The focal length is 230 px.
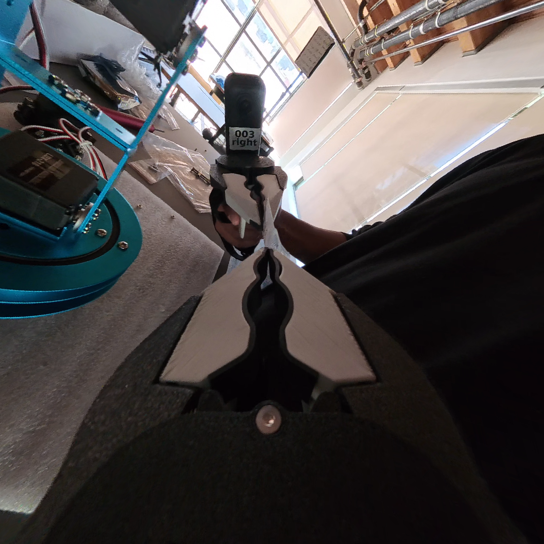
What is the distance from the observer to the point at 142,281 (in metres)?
0.238

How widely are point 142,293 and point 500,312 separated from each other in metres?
0.314

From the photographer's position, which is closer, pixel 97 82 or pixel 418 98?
pixel 97 82

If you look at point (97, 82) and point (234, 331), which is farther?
point (97, 82)

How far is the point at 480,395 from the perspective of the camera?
159 millimetres

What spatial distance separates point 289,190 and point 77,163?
16.501 ft

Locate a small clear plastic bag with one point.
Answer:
(270, 235)

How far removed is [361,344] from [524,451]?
0.540ft

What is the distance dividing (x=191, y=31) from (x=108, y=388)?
5.82 inches

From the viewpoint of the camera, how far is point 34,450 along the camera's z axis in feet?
0.424

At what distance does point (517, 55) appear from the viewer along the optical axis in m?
2.053

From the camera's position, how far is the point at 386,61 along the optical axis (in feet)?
15.161

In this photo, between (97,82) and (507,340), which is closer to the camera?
(507,340)

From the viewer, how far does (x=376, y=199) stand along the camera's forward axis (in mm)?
2499

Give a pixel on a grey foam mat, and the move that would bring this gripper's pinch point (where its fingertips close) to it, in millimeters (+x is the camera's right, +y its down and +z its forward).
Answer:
[118,338], offset (-130, 71, 39)

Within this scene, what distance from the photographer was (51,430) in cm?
13.8

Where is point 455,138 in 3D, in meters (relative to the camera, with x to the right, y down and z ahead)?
(1.701, -1.238, 2.116)

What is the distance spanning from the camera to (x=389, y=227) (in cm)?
30.6

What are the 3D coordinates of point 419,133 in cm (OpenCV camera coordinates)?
(167.2, -156.9, 258.2)
